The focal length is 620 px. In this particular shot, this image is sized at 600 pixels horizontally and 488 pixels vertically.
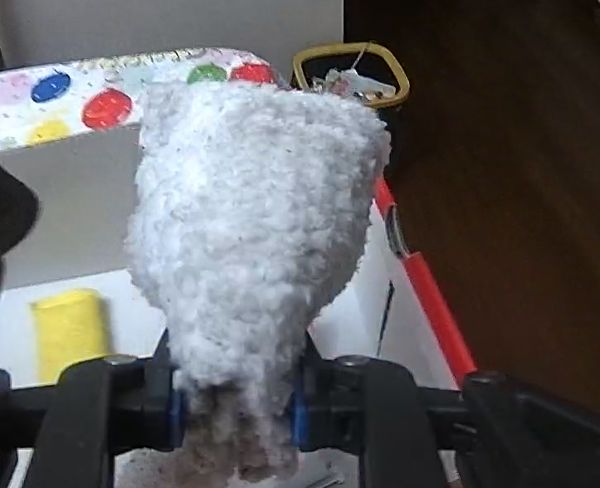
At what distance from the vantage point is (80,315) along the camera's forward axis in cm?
34.4

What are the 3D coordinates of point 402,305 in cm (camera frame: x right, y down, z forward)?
(4.5, 2.7, 26.7)

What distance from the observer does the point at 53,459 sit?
6.7cm

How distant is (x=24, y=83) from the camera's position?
52.8 centimetres

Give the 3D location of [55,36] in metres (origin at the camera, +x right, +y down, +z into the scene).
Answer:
(-0.527, -0.447, 1.213)

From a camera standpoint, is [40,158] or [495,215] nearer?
[40,158]

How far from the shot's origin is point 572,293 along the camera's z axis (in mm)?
1248

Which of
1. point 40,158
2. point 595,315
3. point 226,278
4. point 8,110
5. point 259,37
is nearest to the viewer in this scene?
point 226,278

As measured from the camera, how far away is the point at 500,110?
5.423 ft

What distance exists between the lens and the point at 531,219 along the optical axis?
4.558ft

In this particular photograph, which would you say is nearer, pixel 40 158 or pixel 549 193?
pixel 40 158

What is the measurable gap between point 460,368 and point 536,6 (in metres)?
2.221

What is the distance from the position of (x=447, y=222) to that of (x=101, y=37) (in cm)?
87.9

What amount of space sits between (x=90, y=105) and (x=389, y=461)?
491mm

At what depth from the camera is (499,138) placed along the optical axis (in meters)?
1.580

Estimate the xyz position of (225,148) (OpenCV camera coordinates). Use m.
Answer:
(-0.013, -0.017, 0.110)

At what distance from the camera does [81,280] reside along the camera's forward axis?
37.9cm

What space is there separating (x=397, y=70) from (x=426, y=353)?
3.793 ft

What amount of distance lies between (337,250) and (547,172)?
1530 millimetres

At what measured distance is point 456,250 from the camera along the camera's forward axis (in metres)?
1.336

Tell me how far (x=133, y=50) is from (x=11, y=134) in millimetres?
885

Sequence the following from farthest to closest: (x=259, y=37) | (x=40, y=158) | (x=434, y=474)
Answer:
(x=259, y=37) → (x=40, y=158) → (x=434, y=474)

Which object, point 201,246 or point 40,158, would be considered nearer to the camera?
point 201,246
